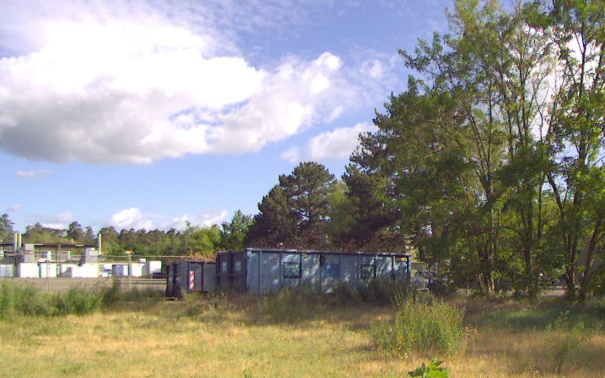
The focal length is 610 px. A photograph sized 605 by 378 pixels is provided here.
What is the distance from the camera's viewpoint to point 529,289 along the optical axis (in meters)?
16.7

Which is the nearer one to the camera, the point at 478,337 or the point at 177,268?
the point at 478,337

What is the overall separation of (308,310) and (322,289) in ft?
11.3

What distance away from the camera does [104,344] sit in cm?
1092

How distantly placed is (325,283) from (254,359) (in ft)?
37.3

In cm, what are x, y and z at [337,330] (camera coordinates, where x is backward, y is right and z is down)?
(-1185, 70, 269)

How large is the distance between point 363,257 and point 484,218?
5170mm

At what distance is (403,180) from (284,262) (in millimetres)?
4604

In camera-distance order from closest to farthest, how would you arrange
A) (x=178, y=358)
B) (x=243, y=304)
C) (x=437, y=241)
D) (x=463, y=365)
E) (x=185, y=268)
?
(x=463, y=365) → (x=178, y=358) → (x=243, y=304) → (x=437, y=241) → (x=185, y=268)

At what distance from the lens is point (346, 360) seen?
884 centimetres

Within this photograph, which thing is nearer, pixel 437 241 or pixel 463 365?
pixel 463 365

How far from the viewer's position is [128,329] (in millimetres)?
12725

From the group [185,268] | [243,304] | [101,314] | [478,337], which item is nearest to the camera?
[478,337]

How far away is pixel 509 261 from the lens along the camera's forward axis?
17.8 metres

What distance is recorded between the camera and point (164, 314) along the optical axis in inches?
585

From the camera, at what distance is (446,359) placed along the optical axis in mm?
9036

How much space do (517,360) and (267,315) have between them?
7.17 m

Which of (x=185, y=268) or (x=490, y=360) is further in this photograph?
(x=185, y=268)

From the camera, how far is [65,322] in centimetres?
1312

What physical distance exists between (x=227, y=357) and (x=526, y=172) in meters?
9.46

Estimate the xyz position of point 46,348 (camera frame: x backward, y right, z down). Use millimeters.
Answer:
(-10203, -4236, 2542)

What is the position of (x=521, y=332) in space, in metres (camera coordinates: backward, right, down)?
(-11.05, 4.16, 2.60)

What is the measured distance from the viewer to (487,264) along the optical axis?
1649 centimetres
